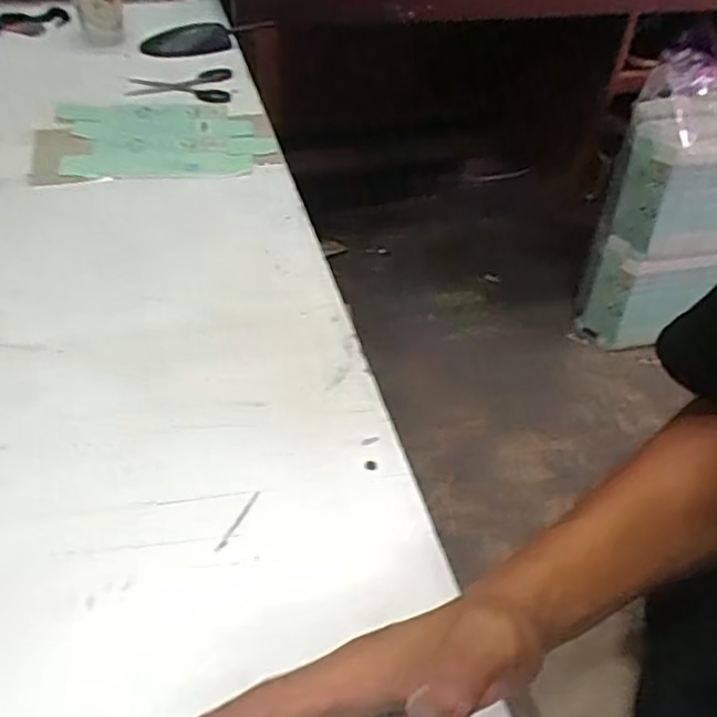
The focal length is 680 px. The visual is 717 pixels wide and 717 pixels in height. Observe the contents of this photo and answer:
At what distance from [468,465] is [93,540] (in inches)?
39.65

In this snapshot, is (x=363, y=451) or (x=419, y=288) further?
(x=419, y=288)

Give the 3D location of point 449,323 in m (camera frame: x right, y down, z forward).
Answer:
(0.220, -0.084, 1.635)

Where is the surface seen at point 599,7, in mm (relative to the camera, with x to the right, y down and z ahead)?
(411, -599, 1159)

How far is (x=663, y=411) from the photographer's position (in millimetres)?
1417

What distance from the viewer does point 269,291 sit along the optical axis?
65.0 cm

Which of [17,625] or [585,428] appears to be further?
[585,428]

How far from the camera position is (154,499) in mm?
478

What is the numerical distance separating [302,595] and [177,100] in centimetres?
76.0

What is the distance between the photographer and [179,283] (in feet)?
2.108

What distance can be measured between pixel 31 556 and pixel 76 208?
416 millimetres

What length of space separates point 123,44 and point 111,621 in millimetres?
985

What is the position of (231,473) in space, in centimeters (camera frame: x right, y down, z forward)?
(-9.2, 8.3, 49.5)

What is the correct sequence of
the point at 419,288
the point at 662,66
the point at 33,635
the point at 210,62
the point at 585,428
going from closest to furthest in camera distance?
1. the point at 33,635
2. the point at 210,62
3. the point at 662,66
4. the point at 585,428
5. the point at 419,288

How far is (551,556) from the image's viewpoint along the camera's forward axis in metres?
0.329

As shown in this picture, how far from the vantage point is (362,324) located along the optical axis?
5.174 feet

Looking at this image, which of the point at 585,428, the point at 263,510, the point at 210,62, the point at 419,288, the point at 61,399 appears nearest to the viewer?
the point at 263,510

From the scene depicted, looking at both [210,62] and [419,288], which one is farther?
[419,288]

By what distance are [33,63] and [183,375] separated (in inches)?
31.09

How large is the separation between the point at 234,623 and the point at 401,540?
0.124 m

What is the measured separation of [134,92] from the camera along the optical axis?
3.173 feet

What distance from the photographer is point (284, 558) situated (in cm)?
45.8

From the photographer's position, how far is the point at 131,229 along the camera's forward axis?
699 mm
